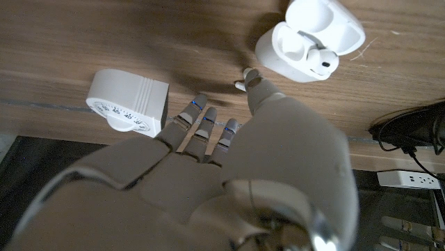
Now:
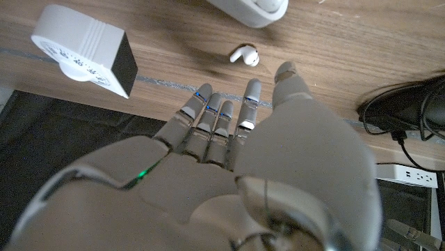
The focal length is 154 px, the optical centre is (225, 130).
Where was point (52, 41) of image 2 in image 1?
[108, 101]
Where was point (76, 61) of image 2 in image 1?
[126, 115]
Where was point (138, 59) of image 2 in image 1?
[172, 104]
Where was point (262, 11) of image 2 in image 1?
[315, 74]
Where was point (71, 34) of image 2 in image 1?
[125, 93]
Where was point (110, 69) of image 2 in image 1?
[160, 120]
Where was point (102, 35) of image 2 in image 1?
[151, 91]
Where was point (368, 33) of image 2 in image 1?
[386, 77]
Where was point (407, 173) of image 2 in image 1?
[411, 177]
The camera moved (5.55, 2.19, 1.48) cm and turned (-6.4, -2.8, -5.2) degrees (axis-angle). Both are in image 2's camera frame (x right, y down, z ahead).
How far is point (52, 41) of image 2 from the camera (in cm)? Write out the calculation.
Same point in image 1: (108, 101)
Lens distortion: small, but non-square pixels can throw off triangulation
Depth by eye ~ 14.5 cm
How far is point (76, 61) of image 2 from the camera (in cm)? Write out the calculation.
Same point in image 1: (126, 115)
Lens distortion: small, but non-square pixels can throw off triangulation
Depth by eye ~ 16.0 cm
